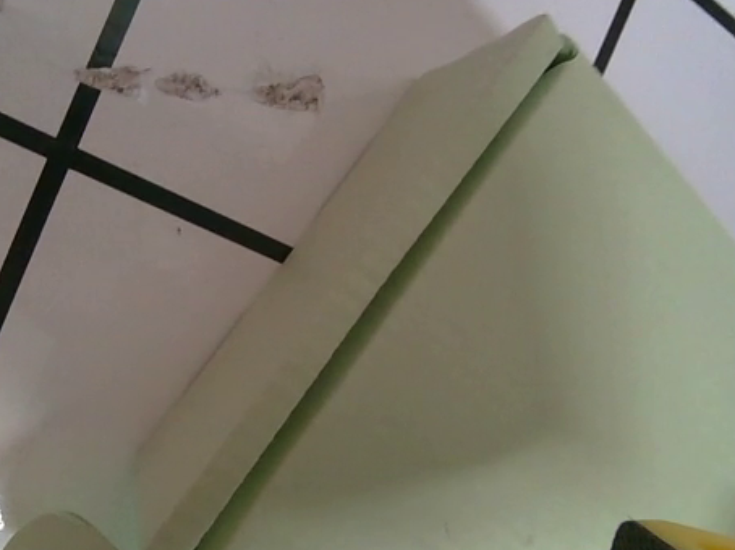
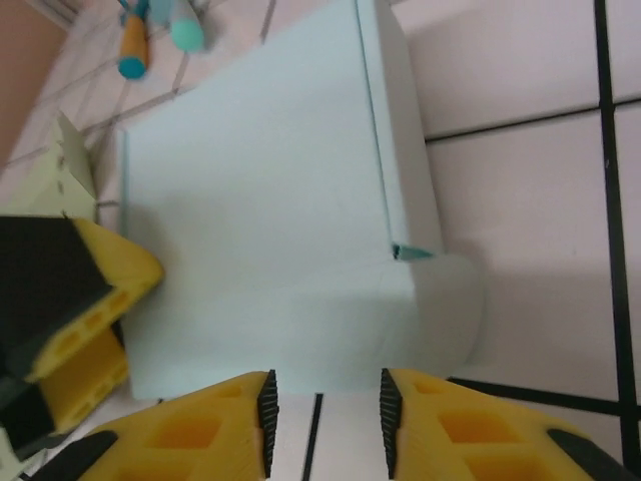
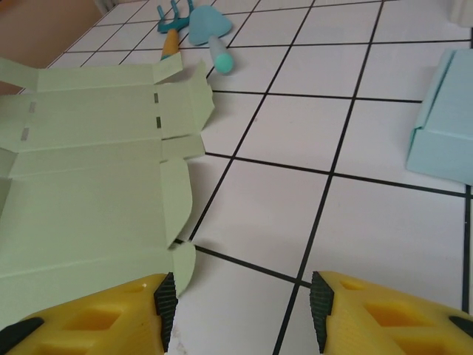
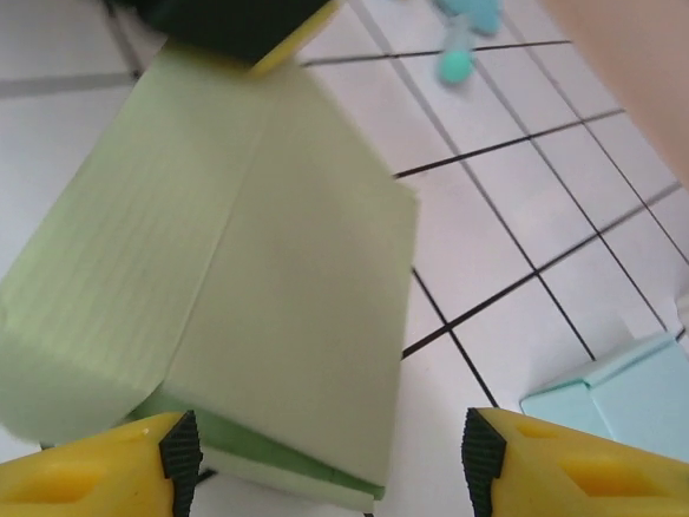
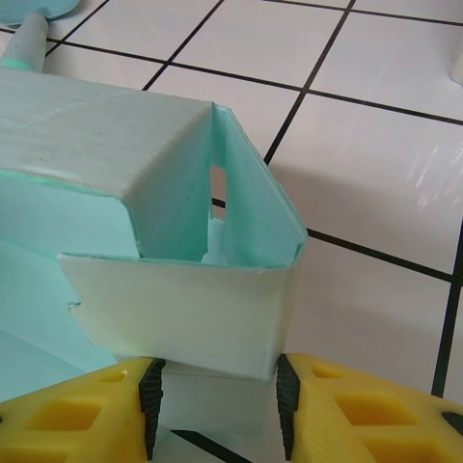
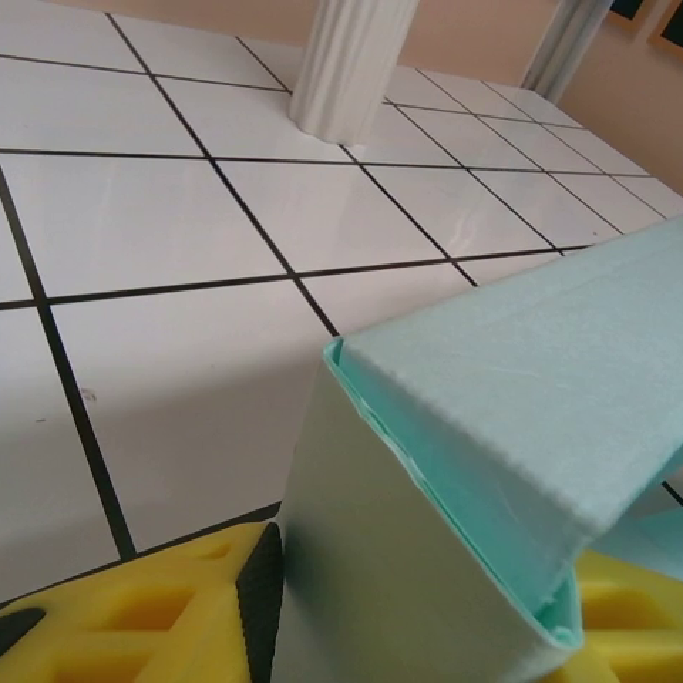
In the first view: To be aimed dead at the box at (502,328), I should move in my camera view up.
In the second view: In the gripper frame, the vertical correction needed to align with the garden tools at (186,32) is 3 inches up.
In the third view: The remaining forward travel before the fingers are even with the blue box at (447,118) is 5 inches.
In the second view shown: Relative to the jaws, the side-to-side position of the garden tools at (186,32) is 4 inches to the left.
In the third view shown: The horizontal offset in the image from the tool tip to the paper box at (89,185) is 6 inches to the left.
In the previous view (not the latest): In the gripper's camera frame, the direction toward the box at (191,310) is up.
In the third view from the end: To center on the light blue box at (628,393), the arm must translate right.
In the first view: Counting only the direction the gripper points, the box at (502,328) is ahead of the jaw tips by 1 inch.
